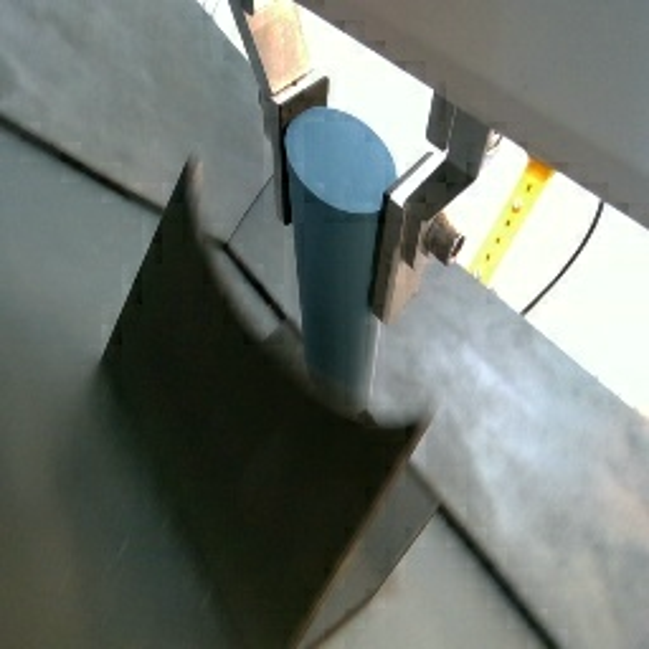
From the viewpoint of this photo, the spot at pixel (x=282, y=444) is 11.6 cm away.
From the viewpoint of this photo, the spot at pixel (x=399, y=188) is 10.6 cm away.
From the viewpoint of this photo, the spot at pixel (x=470, y=617) is 22.0 cm away.
From the viewpoint of this photo, the spot at pixel (x=150, y=292) is 15.8 cm away.
